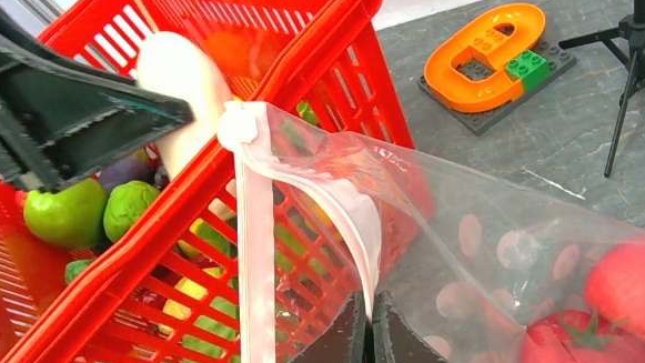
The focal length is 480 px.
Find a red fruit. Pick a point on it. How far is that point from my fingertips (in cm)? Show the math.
Where the fingertips would meet: pixel (370, 300), depth ~ 15.0 cm
Red fruit: pixel (578, 352), depth ~ 31.1 cm
Forward = object depth - fingertip depth = 31.1 - 15.0 = 16.1 cm
Right of the fingertips ~ 13.4 cm
Down from the fingertips ~ 5.2 cm
Total distance = sqrt(forward**2 + right**2 + down**2) = sqrt(16.1**2 + 13.4**2 + 5.2**2) = 21.6 cm
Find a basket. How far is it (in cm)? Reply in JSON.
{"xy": [36, 332], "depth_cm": 22.4}
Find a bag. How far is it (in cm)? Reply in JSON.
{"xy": [555, 296], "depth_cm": 34.0}
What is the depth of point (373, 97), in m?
0.323
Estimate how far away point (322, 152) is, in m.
0.199
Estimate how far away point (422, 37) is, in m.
0.635
